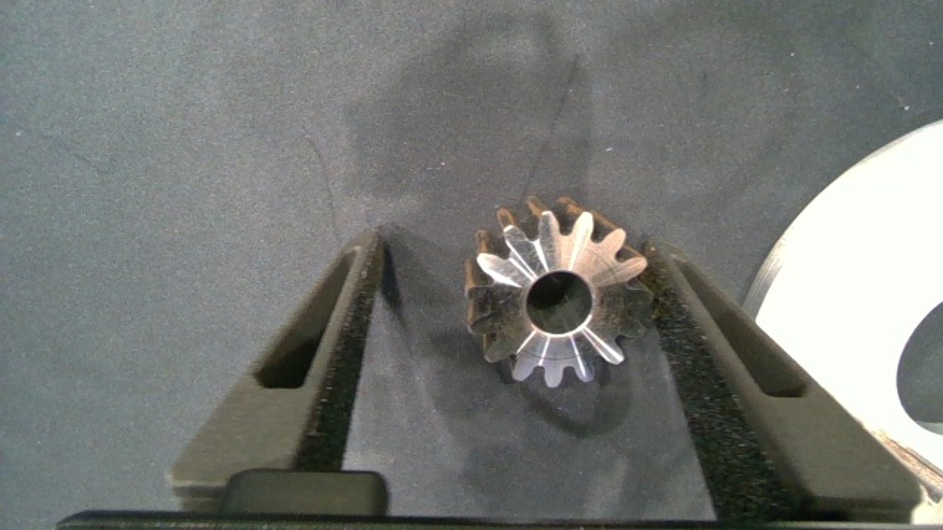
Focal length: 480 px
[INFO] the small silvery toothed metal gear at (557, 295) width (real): 4.3cm
